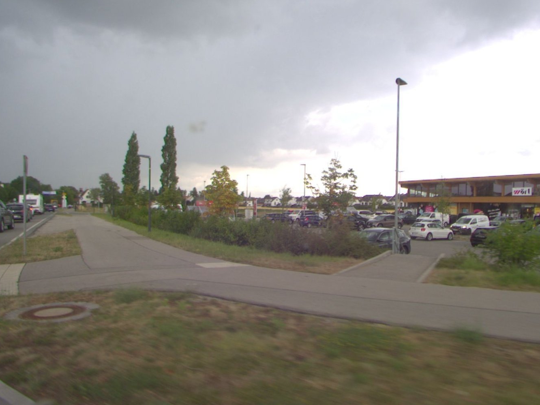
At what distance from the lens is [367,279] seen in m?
8.11

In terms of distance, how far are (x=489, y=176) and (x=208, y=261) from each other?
243 feet

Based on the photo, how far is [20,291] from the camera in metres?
6.83

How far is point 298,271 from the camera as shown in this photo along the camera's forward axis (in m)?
9.22

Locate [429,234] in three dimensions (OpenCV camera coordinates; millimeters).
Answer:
(12883, 2471, 31268)

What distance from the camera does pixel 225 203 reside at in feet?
93.4

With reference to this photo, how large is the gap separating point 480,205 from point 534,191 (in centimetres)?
909

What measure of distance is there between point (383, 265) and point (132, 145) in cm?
7687

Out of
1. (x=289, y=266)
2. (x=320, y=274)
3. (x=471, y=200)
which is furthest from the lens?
(x=471, y=200)

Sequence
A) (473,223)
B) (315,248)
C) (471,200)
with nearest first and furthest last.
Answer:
(315,248)
(473,223)
(471,200)

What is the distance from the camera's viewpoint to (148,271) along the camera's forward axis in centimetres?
872

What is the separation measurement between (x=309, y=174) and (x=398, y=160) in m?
4.65

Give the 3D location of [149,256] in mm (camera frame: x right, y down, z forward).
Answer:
(-3379, 1468, 11397)

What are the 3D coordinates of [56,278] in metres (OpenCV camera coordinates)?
(-4.11, 1.41, 7.92)

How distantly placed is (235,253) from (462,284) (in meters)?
6.58

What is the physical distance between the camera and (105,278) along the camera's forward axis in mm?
7835

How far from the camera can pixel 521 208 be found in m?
61.3

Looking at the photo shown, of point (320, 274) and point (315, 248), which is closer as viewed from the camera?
point (320, 274)

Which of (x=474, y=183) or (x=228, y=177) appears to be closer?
(x=228, y=177)

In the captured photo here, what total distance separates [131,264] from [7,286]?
278cm

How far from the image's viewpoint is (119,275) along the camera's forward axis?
26.9 ft

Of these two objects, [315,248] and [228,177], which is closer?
[315,248]

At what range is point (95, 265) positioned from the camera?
943cm
